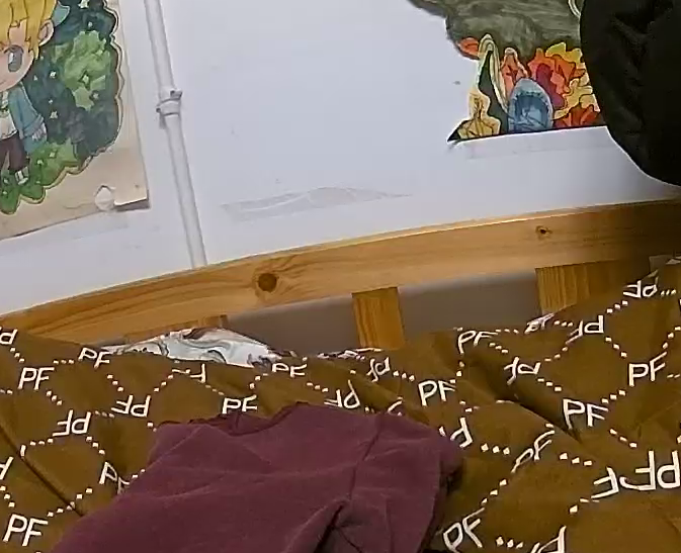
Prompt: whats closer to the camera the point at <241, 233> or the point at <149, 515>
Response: point at <149, 515>

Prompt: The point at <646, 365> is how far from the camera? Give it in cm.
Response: 53.2

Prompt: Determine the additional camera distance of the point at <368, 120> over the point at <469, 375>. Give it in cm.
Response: 21.0

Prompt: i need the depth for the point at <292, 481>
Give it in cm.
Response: 45.9

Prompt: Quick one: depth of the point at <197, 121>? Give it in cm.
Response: 85.1

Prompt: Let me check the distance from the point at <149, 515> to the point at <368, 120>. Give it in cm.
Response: 52.6

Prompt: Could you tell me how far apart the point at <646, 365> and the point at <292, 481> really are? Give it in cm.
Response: 27.8

